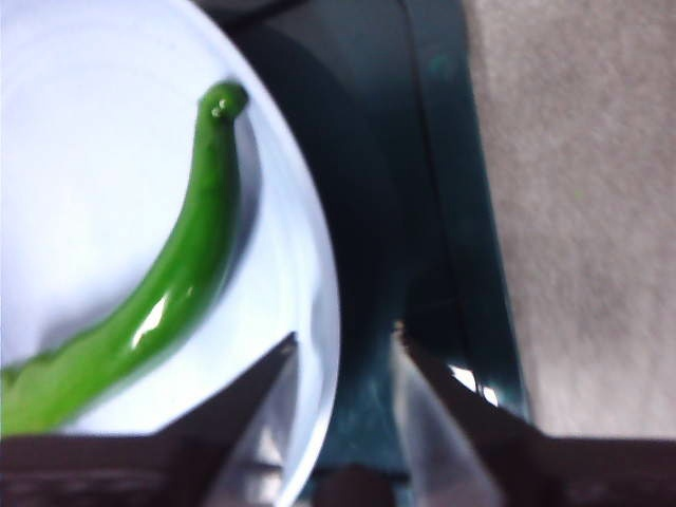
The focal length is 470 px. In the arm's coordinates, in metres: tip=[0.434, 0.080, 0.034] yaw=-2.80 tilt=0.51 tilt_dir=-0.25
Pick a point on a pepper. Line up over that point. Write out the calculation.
Pepper: pixel (179, 275)
Spot straight below the gripper: (346, 343)
Gap right in the picture ≈ -0.047 m
Gap up in the picture ≈ 0.018 m
Picture right, in the arm's axes = (cos(yaw), sin(yaw)) = (cos(-2.80), sin(-2.80)) = (-0.942, -0.335)
Picture up, in the arm's axes = (-sin(yaw), cos(yaw)) = (0.335, -0.942)
Move = gap right × picture right + gap up × picture up = -0.047 × (-0.942, -0.335) + 0.018 × (0.335, -0.942) = (0.050, -0.001) m
New position = tip + move = (0.434, 0.080) + (0.050, -0.001) = (0.484, 0.079) m
Distance to move = √(0.050² + (-0.001)²) = 0.050 m
Lined up already (within 0.02 m)? 0.050 ≥ 0.02, so no
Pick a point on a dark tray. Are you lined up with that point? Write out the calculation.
Dark tray: pixel (445, 211)
Spot straight below the gripper: (346, 343)
Gap right in the picture ≈ 0.025 m
Gap up in the picture ≈ 0.037 m
Picture right, in the arm's axes = (cos(yaw), sin(yaw)) = (cos(-2.80), sin(-2.80)) = (-0.942, -0.335)
Picture up, in the arm's axes = (-sin(yaw), cos(yaw)) = (0.335, -0.942)
Move = gap right × picture right + gap up × picture up = 0.025 × (-0.942, -0.335) + 0.037 × (0.335, -0.942) = (-0.011, -0.043) m
New position = tip + move = (0.434, 0.080) + (-0.011, -0.043) = (0.423, 0.037) m
Distance to move = √((-0.011)² + (-0.043)²) = 0.044 m
Lined up (within 0.02 m)? 0.044 ≥ 0.02, so no
